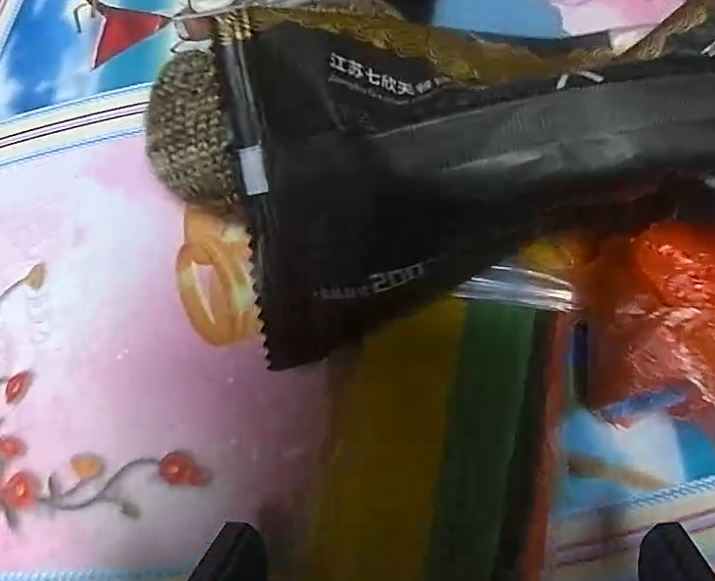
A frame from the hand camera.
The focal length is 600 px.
**Question:** Work out how far the spot at pixel (215, 40) is from the spot at pixel (140, 490). I need it in cm. Tell me briefly.
**Answer:** Around 10.2 centimeters, point to point.

**Question:** Distance from camera to the spot at pixel (235, 325): does it exceed 20 centimeters? Return a boolean.
**Answer:** false

**Question:** Measure the spot at pixel (258, 99) to the spot at pixel (704, 238), straight line. I need it in cm. Tell me briefly.
**Answer:** Straight line: 10.0 centimeters.

**Question:** Pick the nearer of the spot at pixel (117, 348) and the spot at pixel (215, 40). Tell me briefly.
**Answer:** the spot at pixel (215, 40)

**Question:** For this image, determine the depth of the spot at pixel (258, 99). I need it in cm. Tell me briefly.
**Answer:** 11.2 centimeters from the camera.

**Question:** How far into the scene is the spot at pixel (140, 490), counting from the camera in cm? Tell me briefly.
**Answer:** 13.3 centimeters or so.

